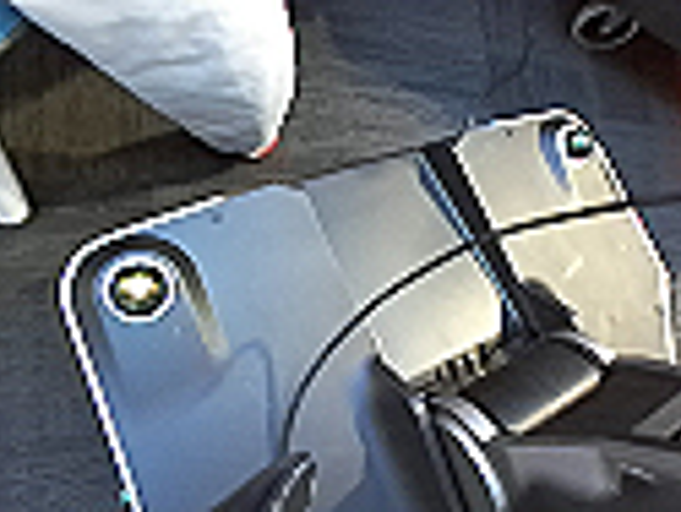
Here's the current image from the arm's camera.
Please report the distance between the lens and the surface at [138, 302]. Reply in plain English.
Looks like 40.0 cm.
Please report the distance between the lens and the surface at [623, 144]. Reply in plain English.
Looks like 108.7 cm.
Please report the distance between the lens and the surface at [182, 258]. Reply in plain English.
Looks like 43.2 cm.
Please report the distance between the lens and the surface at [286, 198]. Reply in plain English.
Looks like 48.3 cm.
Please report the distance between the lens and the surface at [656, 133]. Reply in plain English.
Looks like 113.2 cm.
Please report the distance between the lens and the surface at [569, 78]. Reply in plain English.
Looks like 106.1 cm.
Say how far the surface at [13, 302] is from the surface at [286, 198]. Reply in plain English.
roughly 37.9 cm
